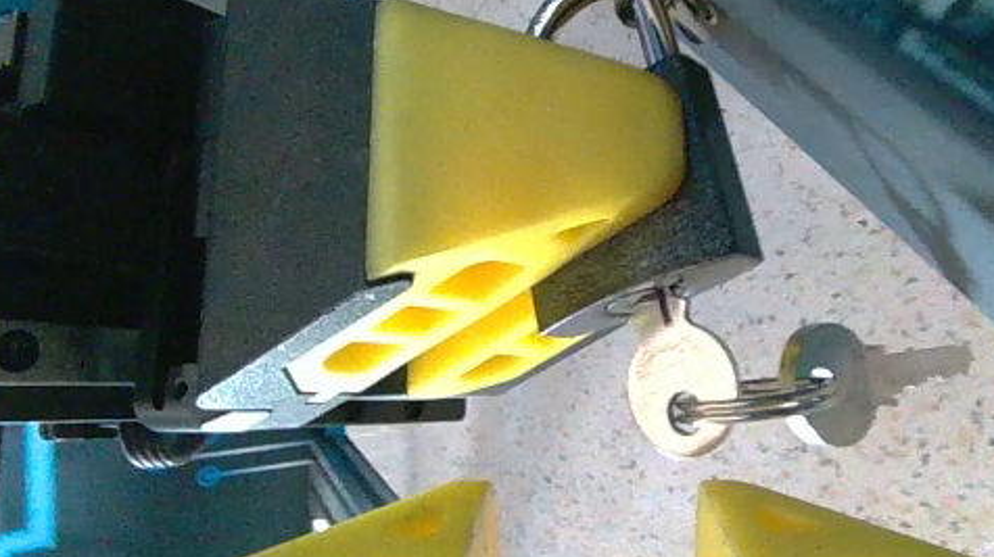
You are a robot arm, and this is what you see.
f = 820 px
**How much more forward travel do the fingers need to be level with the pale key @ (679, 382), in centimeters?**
Something like 1.3 centimeters.

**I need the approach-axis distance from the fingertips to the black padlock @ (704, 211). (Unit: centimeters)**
Around 2.0 centimeters to go.

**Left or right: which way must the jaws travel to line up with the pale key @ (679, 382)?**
Should be right.

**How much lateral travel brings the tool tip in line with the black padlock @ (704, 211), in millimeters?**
I'd say 13 millimeters to the right.

